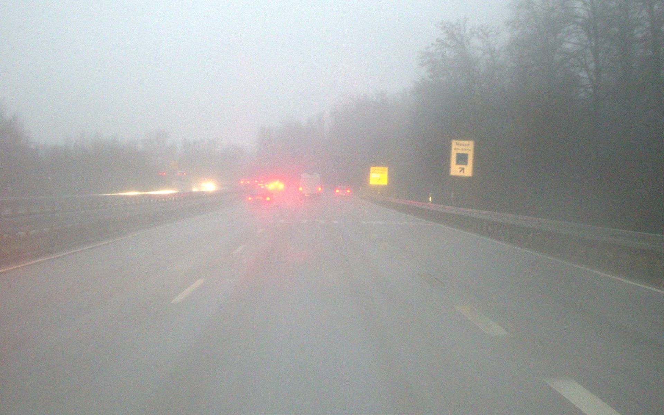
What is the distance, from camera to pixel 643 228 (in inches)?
1343

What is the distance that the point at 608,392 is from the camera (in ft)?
29.9

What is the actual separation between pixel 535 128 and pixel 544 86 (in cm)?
220

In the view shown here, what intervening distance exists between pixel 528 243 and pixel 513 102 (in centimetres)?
730

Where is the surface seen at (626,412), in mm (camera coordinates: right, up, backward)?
(2041, -1427, -8158)

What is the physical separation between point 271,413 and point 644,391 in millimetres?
3040

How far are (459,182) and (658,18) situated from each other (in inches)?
1166

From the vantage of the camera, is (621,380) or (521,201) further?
(521,201)

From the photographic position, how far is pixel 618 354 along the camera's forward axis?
1127 centimetres

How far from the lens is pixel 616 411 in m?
8.15

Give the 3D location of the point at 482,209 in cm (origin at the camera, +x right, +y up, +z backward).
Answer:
(795, -32, -6176)

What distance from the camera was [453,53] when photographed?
201 ft

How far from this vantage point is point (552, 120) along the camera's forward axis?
6119cm

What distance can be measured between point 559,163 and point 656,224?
28019 mm

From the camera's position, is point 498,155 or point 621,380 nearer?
point 621,380

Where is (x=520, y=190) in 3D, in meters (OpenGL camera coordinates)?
(9.89, 0.67, -61.46)

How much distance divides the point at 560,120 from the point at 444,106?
6027mm

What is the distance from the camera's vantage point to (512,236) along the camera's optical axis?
202 ft

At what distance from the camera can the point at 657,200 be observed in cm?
3385

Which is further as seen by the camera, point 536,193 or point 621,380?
point 536,193

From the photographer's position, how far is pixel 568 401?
8.63 metres
